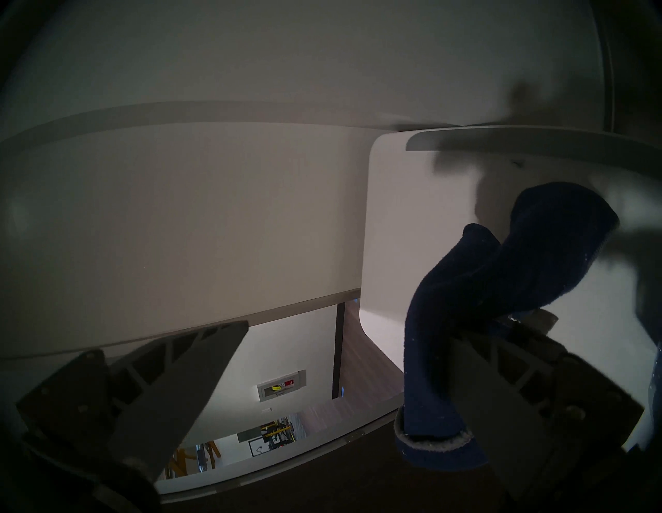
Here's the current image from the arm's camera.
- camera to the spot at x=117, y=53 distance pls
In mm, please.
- 146 mm
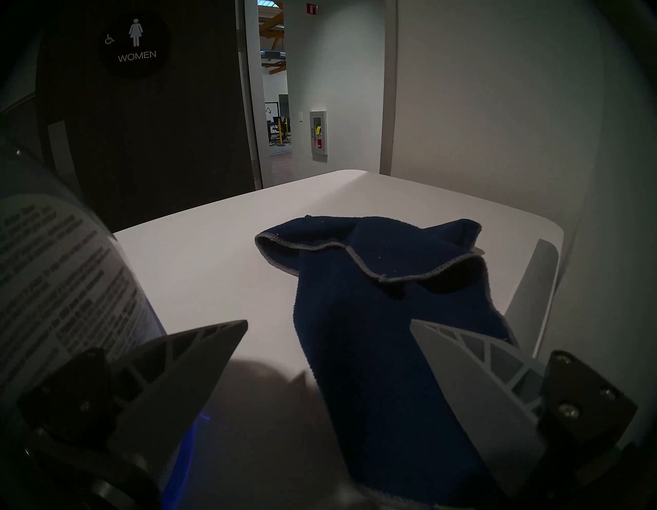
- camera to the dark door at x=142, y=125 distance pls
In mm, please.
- 871 mm
